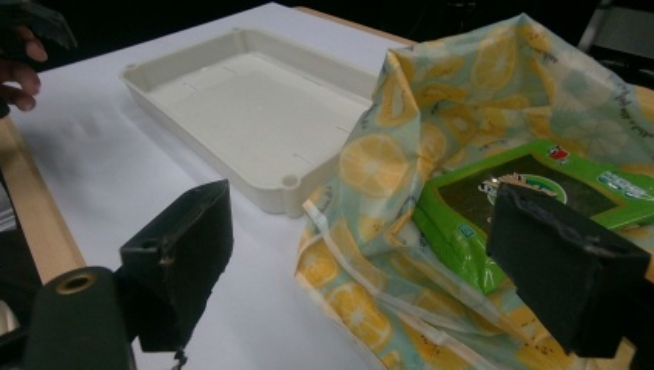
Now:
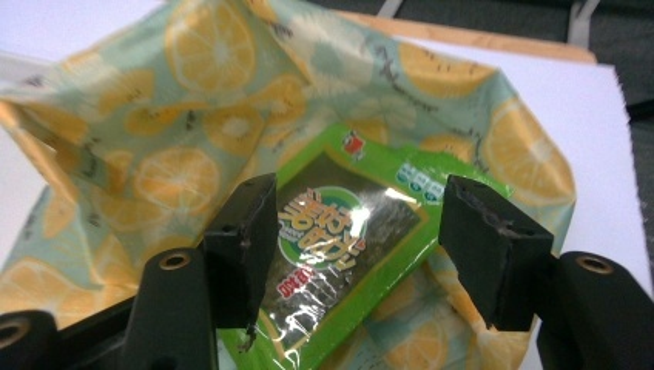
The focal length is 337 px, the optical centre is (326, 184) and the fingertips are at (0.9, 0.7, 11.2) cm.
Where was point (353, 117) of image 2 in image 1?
[564, 136]
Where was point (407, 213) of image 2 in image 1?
[605, 200]
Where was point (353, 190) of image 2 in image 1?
[555, 180]
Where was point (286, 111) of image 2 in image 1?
[488, 130]
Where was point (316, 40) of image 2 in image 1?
[574, 68]
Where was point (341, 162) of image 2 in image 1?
[545, 163]
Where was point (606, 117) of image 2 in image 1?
out of view
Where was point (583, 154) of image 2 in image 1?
out of view
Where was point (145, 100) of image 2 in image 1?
[447, 77]
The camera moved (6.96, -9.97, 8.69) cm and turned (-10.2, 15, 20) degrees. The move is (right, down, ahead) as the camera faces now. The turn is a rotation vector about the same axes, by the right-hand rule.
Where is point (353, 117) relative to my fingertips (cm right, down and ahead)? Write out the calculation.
Same point in image 1: (564, 136)
Lens distortion: small
With the camera's turn undone = (564, 136) rotated by (10.2, -15, -20) degrees = (424, 24)
Disparity in y = 24 − 117 = -93 px
Pixels from centre = 24 − 184 = -160 px
Depth = (focal length × move down − pixels from centre × move ahead) ÷ disparity = (337 × (-9.97) − (-160) × 8.69) ÷ (-93) = (-3359.89 − (-1390.4)) ÷ (-93) = -1969.49 ÷ (-93) = 21.2 cm
Right of the camera = (x − centre x) × depth ÷ focal length = (353 − 326) × 21.2 ÷ 337 = 1.7 cm
Down from the camera = (y − centre y) × depth ÷ focal length = (117 − 184) × 21.2 ÷ 337 = -4.2 cm
From the fingertips = (right, down, depth) − fingertips = (1.7, -4.2, 21.2) − (0.9, 0.7, 11.2) = (0.8, -4.9, 10.0) cm
Would closing now pinch that exact spot? no
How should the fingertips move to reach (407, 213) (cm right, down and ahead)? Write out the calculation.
Same point in image 1: (605, 200)
Lens distortion: small
With the camera's turn undone = (605, 200) rotated by (10.2, -15, -20) degrees = (468, 72)
Disparity in y = 72 − 213 = -141 px
Pixels from centre = 72 − 184 = -112 px
Depth = (focal length × move down − pixels from centre × move ahead) ÷ disparity = (337 × (-9.97) − (-112) × 8.69) ÷ (-141) = (-3359.89 − (-973.28)) ÷ (-141) = -2386.61 ÷ (-141) = 16.9 cm
Right of the camera = (x − centre x) × depth ÷ focal length = (407 − 326) × 16.9 ÷ 337 = 4.1 cm
Down from the camera = (y − centre y) × depth ÷ focal length = (213 − 184) × 16.9 ÷ 337 = 1.5 cm
From the fingertips = (right, down, depth) − fingertips = (4.1, 1.5, 16.9) − (0.9, 0.7, 11.2) = (3.2, 0.8, 5.7) cm
Would closing now pinch that exact spot? no
